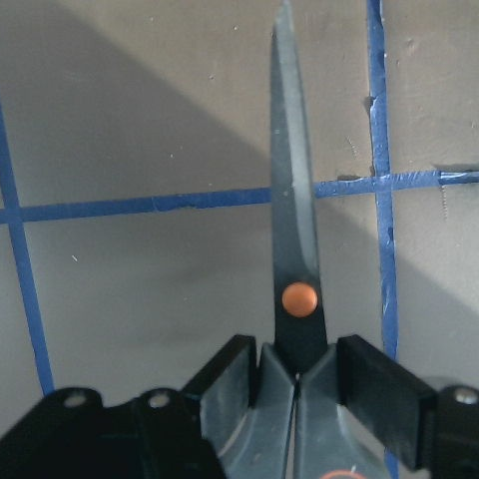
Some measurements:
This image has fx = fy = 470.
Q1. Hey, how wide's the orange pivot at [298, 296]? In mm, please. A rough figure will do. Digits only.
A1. 11

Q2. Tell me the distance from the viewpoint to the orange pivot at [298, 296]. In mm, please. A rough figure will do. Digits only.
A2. 149

